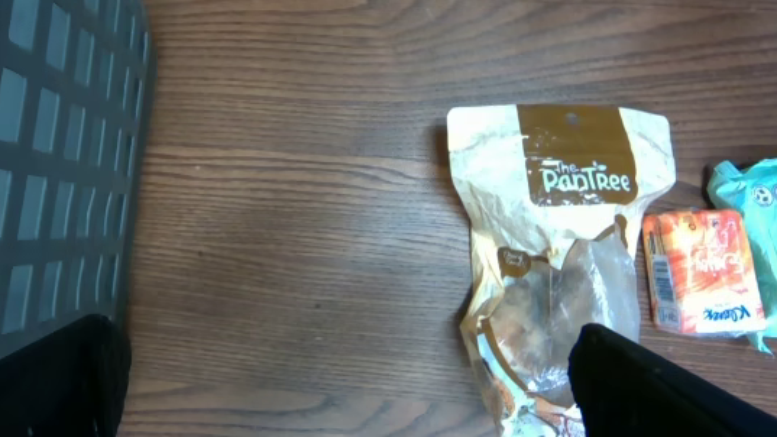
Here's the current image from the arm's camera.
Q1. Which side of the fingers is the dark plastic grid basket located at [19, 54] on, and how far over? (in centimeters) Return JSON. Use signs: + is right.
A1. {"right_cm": -12.2}

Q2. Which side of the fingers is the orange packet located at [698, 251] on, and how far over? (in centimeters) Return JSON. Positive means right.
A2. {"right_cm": 22.1}

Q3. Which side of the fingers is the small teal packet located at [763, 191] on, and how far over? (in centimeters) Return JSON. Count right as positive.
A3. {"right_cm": 26.9}

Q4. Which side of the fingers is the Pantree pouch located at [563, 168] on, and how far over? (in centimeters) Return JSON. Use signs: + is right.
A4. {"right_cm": 13.1}

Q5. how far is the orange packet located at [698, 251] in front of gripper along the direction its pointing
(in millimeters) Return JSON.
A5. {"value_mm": 171}

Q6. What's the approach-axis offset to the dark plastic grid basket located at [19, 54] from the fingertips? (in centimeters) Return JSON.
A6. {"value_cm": 10.7}

